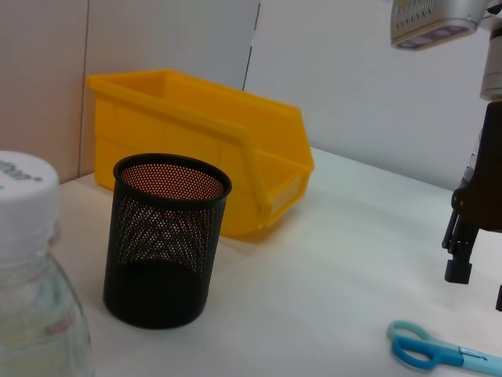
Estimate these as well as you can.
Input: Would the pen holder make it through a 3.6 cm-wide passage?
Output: No.
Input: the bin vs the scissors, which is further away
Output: bin
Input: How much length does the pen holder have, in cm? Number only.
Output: 12.9
